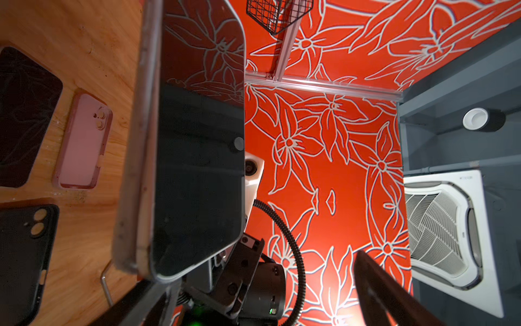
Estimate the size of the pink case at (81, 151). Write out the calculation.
Actual span ~ 15.1 cm
Opposite edges: (72, 188), (96, 99)
Span in the image = sqrt((96 - 72)**2 + (188 - 99)**2) = 92 px
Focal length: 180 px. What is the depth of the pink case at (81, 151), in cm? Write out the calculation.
Depth = focal length * actual span / span in the image = 180 * 15.1 / 92 = 29.5 cm
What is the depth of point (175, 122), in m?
0.078
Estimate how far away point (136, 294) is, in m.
0.068
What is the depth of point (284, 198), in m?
0.678
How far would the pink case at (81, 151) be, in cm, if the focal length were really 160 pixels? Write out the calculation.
Depth = focal length * actual span / span in the image = 160 * 15.1 / 92 = 26.3 cm
